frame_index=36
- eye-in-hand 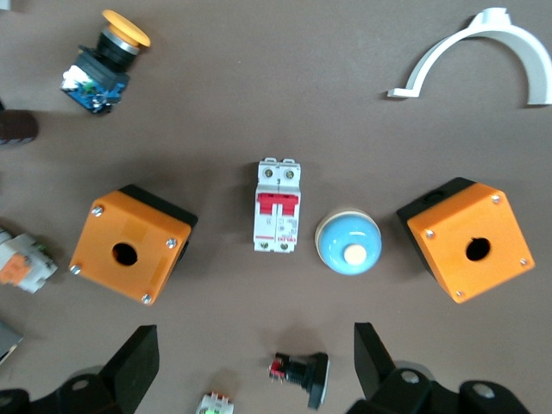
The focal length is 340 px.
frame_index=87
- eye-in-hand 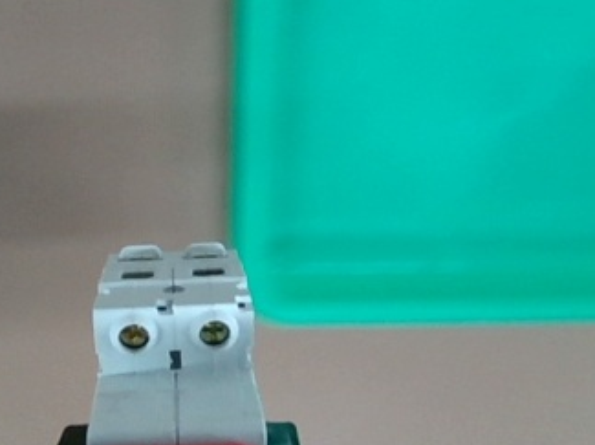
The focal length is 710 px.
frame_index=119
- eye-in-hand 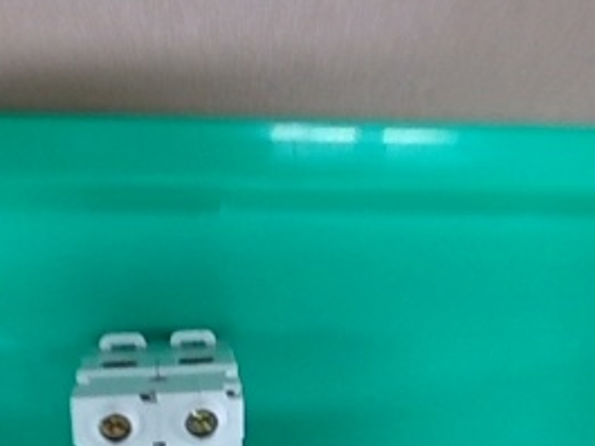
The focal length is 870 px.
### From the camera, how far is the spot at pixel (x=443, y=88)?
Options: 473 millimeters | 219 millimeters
219 millimeters

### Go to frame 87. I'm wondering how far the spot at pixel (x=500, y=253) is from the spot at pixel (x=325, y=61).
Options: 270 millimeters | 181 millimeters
181 millimeters

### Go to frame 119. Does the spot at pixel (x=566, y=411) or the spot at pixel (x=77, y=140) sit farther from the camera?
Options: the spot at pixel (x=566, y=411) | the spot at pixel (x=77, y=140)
the spot at pixel (x=566, y=411)

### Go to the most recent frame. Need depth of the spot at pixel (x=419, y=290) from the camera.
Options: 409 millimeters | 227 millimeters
227 millimeters

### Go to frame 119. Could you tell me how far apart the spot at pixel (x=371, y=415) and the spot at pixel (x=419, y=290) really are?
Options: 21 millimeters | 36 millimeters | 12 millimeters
36 millimeters

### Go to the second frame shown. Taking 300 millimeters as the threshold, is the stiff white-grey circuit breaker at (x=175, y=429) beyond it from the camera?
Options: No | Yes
No

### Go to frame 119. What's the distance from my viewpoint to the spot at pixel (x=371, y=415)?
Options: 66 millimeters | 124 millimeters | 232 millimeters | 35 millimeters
232 millimeters

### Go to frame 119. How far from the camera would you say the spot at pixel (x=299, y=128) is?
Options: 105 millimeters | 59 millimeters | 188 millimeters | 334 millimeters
188 millimeters

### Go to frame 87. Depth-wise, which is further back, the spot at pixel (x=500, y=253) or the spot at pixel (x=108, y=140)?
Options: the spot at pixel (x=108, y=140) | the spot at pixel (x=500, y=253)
the spot at pixel (x=500, y=253)

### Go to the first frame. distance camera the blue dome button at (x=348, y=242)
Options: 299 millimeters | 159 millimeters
299 millimeters

